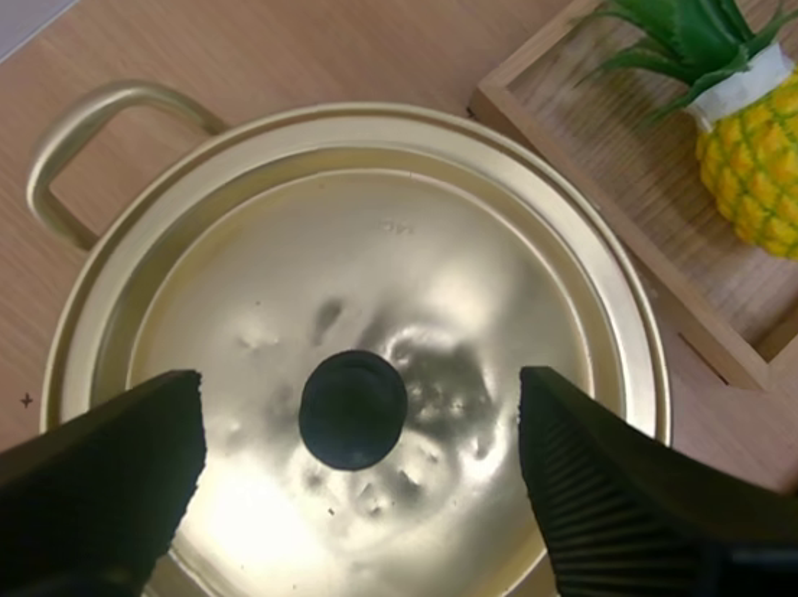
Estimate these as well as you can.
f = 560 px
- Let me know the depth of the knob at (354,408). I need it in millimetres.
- About 130mm.
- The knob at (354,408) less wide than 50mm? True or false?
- True.
